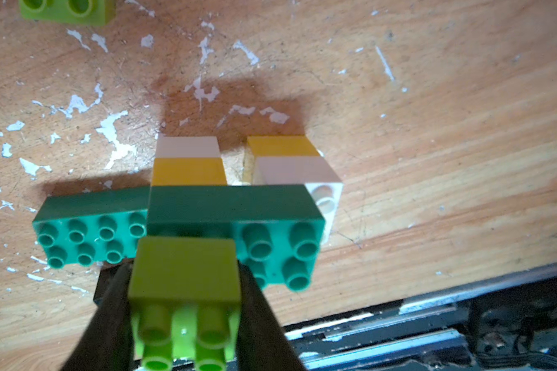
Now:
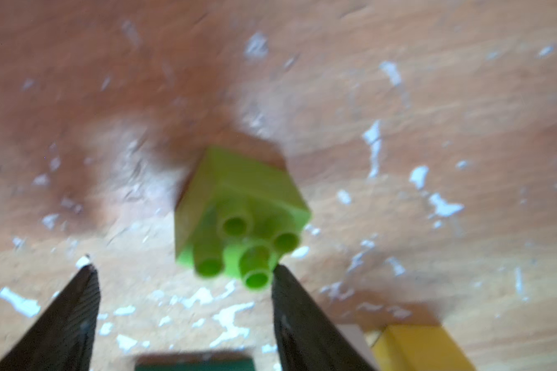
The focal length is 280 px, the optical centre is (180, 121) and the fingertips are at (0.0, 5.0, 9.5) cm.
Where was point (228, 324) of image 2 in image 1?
[113, 139]
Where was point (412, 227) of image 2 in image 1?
[243, 0]
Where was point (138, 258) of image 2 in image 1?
[6, 60]
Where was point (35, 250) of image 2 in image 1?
out of view
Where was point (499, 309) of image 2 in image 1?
[381, 107]
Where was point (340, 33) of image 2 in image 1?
out of view
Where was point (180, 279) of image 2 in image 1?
[50, 83]
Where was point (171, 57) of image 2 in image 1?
out of view
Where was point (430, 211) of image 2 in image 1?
out of view
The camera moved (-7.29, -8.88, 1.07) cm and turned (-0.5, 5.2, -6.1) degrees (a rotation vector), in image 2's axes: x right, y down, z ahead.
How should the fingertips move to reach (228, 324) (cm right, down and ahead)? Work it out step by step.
Match in image 1: (113, 139)
Lens distortion: small
Without the rotation = (113, 139) rotated by (0.5, -5.2, 6.1) degrees = (84, 128)
Parallax in y = 128 - 324 = -196 px
Pixels from centre = 128 - 121 = 7 px
Depth = (focal length · move down - pixels from centre · move ahead) / parallax = (280 · (-8.88) - 7 · 1.07) / (-196) = (-2486.4 - 7.49) / (-196) = -2493.89 / (-196) = 12.7 cm
Right of the camera ≈ 2.2 cm
Down from the camera ≈ 8.6 cm
Offset = (right, down, depth) - fingertips = (2.2, 8.6, 12.7) - (0.0, 5.0, 9.5) = (2.2, 3.6, 3.2) cm
Between the fingers? no
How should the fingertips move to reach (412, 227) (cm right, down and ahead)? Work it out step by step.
Match in image 1: (243, 0)
Lens distortion: small
Without the rotation = (243, 0) rotated by (0.5, -5.2, 6.1) degrees = (229, 5)
Parallax in y = 5 - 227 = -222 px
Pixels from centre = 5 - 121 = -116 px
Depth = (focal length · move down - pixels from centre · move ahead) / parallax = (280 · (-8.88) - (-116) · 1.07) / (-222) = (-2486.4 - (-124.12)) / (-222) = -2362.28 / (-222) = 10.6 cm
Right of the camera ≈ 8.8 cm
Down from the camera ≈ 3.8 cm
Offset = (right, down, depth) - fingertips = (8.8, 3.8, 10.6) - (0.0, 5.0, 9.5) = (8.8, -1.2, 1.1) cm
Between the fingers? no
